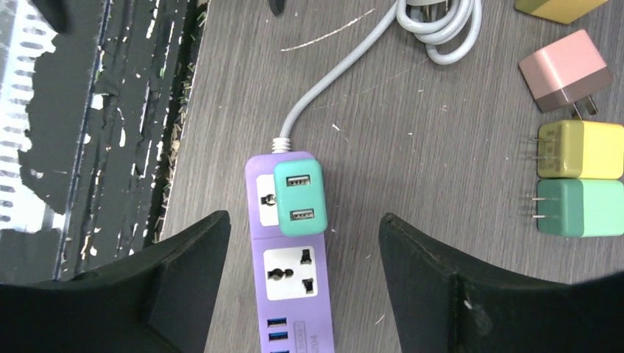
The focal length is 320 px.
Prompt: True or false: from the camera, it is false that the yellow plug at (579, 143) is left of the teal USB plug at (297, 174)?
Response: true

Prompt: Suppose the gripper grabbed at its current spot and missed the yellow plug at (579, 143); from the camera's view, was the miss to the right or left of the yellow plug at (579, 143)?
Response: left

